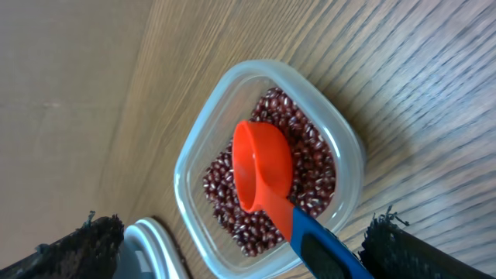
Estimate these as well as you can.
[INFO] the orange scoop at [262, 165] distance from fingertips: 7.7 cm
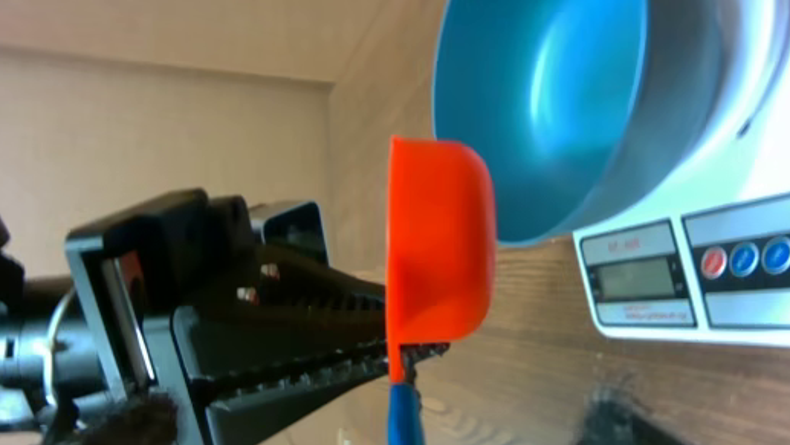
[INFO] the white scale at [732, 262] distance from fingertips: 20.6 cm
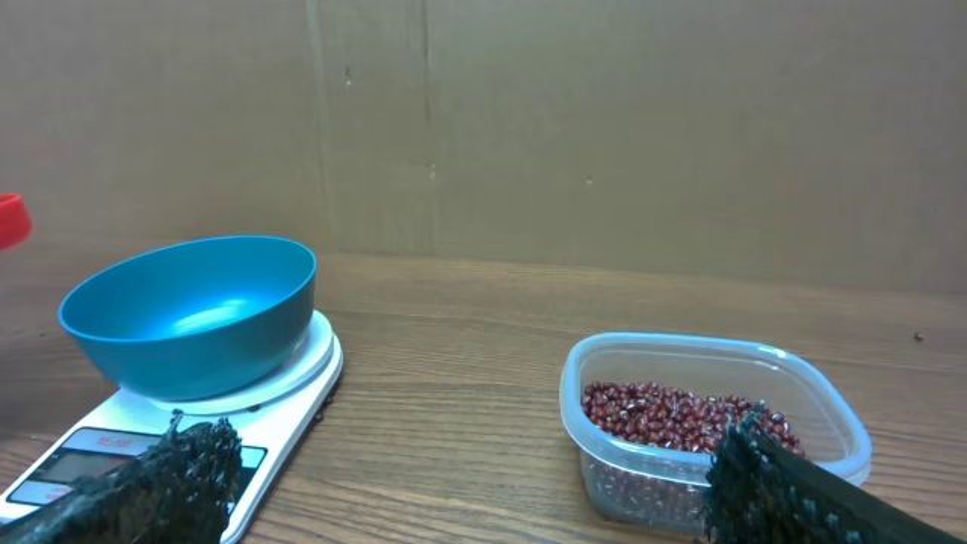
[INFO] the blue bowl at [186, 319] distance from fingertips: 40.4 cm
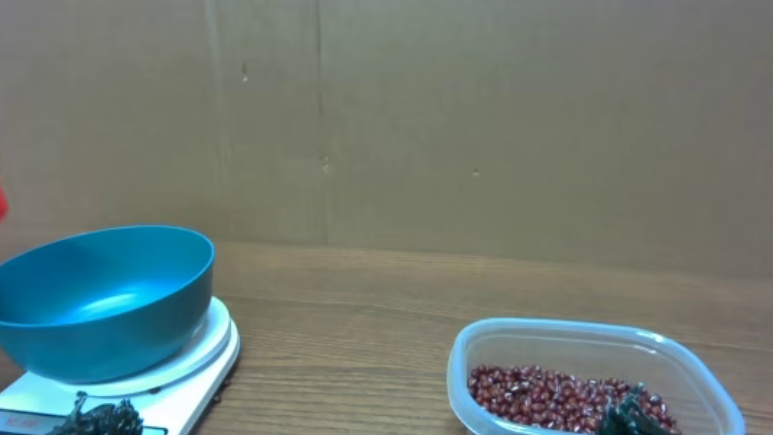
[INFO] the blue bowl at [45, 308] distance from fingertips: 39.6 cm
